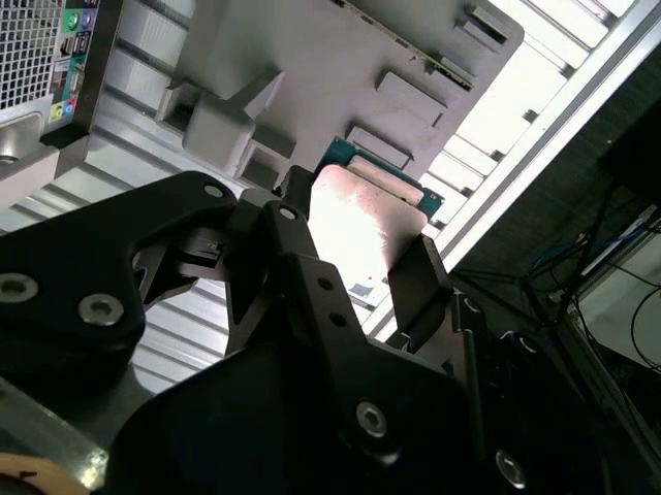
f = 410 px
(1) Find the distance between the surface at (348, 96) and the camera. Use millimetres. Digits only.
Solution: 323
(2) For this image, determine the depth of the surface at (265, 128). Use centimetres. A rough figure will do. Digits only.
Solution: 34
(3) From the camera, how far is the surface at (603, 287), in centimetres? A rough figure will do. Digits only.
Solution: 123
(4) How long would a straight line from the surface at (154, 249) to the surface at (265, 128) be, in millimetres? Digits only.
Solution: 269
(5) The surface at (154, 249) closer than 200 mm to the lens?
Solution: yes
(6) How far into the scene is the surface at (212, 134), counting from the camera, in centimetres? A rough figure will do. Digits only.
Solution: 20
